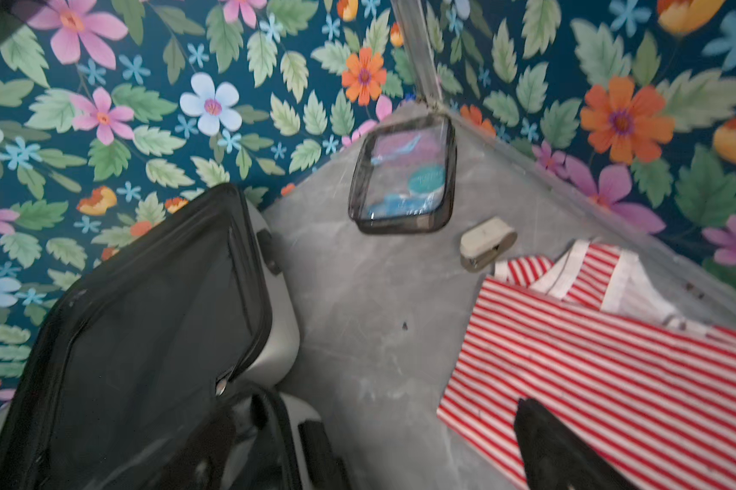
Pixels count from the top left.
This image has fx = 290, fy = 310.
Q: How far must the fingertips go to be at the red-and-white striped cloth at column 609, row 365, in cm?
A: 25.5 cm.
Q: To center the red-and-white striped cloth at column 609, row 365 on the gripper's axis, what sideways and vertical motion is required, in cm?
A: 20.4 cm right, then 10.4 cm down.
